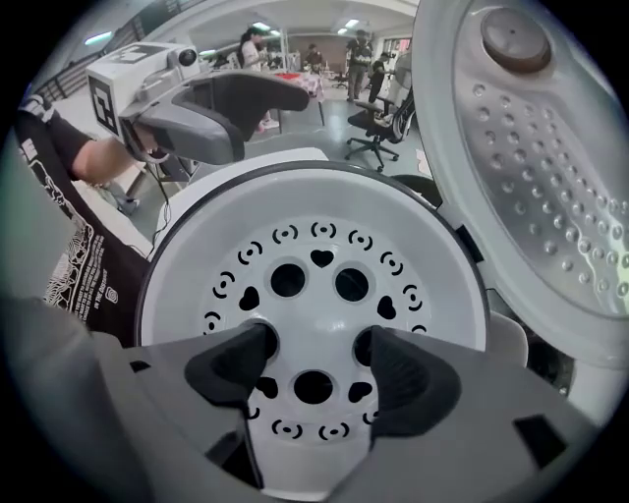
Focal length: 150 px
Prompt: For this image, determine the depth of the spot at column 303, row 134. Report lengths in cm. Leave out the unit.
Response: 185.3

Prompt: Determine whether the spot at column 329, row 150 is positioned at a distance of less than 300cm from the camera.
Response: yep

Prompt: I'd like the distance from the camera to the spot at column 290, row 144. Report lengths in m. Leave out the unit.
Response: 1.732

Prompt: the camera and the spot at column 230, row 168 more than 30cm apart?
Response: yep

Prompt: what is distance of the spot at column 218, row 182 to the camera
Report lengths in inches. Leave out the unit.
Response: 15.3

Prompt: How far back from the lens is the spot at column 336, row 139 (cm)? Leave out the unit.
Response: 177.8

